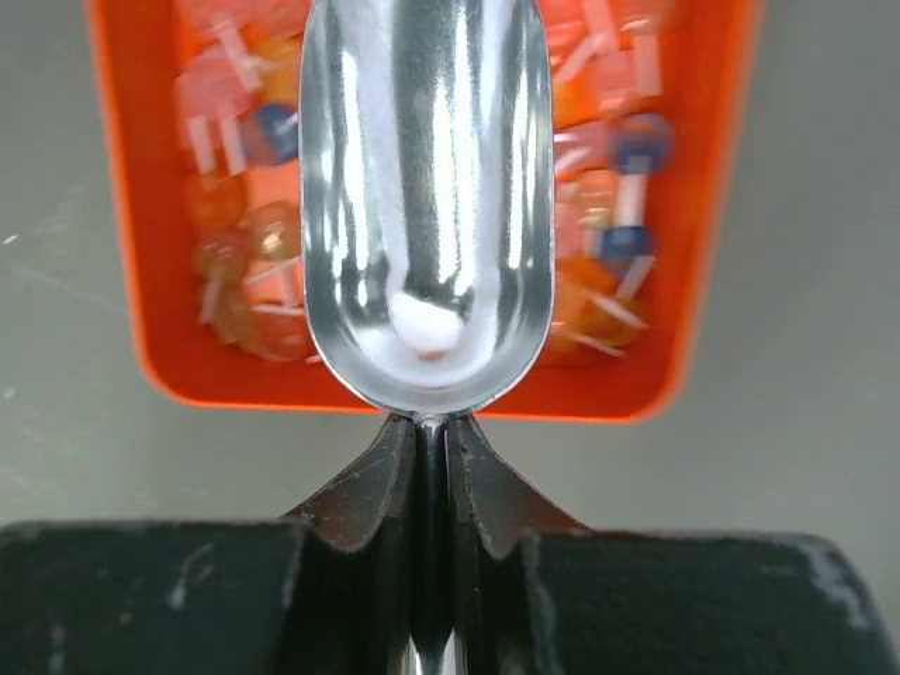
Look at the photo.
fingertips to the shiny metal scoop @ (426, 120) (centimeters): 7.5
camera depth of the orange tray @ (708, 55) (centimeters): 17.3
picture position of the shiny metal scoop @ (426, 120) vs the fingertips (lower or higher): higher
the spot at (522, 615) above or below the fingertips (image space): below
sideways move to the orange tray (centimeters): right 8.6
